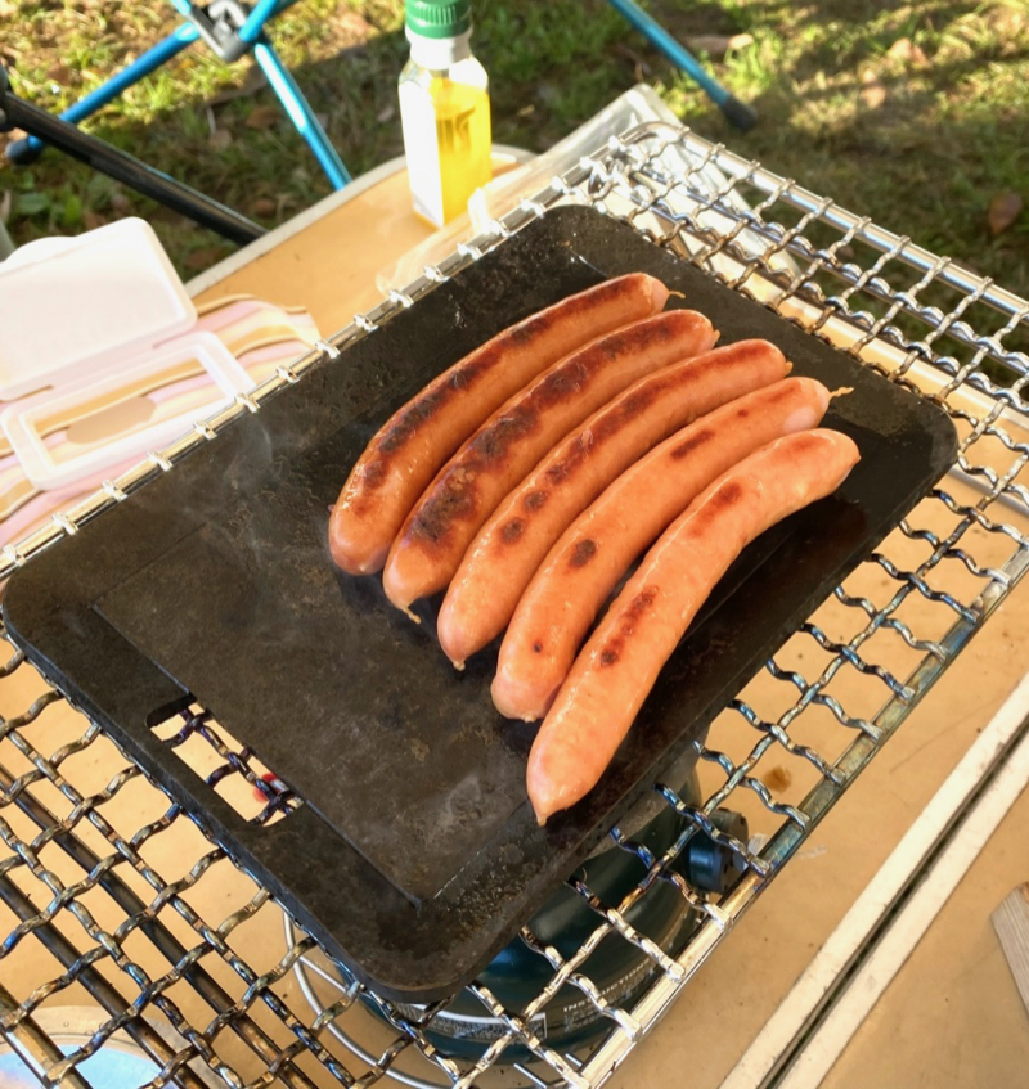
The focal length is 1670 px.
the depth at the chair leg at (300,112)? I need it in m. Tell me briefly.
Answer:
Close to 1.42 meters.
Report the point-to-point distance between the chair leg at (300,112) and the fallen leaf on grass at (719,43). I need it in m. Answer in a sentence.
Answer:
I get 0.65 meters.
